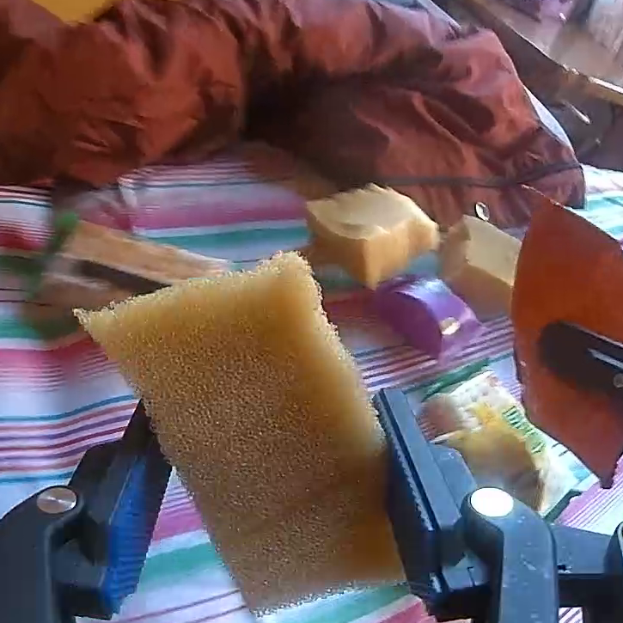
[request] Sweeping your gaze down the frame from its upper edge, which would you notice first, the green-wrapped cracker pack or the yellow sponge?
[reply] the green-wrapped cracker pack
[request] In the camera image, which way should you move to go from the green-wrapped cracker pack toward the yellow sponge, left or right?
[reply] right
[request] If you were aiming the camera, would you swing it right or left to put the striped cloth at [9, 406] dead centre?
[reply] left
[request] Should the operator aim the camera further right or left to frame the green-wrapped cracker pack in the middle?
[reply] left
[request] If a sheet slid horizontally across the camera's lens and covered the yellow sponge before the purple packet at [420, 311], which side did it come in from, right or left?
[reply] left
